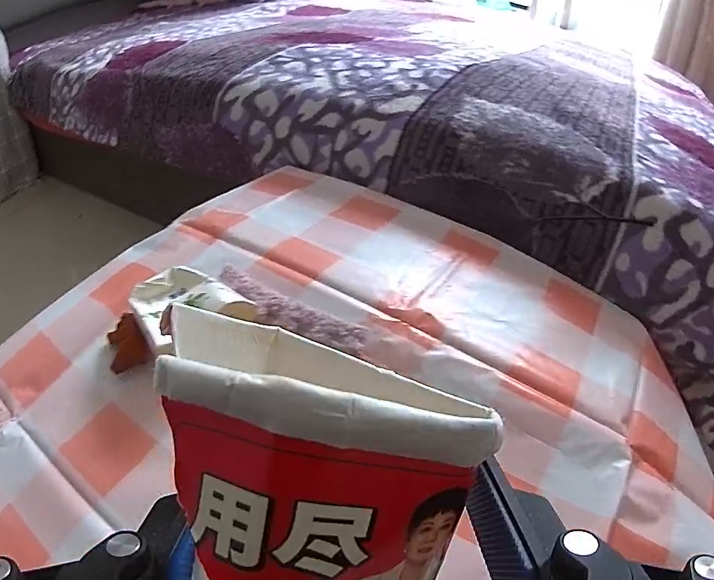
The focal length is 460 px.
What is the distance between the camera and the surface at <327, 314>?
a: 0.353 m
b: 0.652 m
a: 0.353 m
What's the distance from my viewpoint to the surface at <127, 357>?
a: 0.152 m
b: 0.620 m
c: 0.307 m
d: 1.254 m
c: 0.307 m
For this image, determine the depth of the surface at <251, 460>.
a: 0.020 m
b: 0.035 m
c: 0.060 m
c: 0.060 m
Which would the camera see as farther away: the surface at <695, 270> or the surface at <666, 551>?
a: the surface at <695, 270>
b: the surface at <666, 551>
a: the surface at <695, 270>
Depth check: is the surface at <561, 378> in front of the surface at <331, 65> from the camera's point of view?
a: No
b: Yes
b: Yes
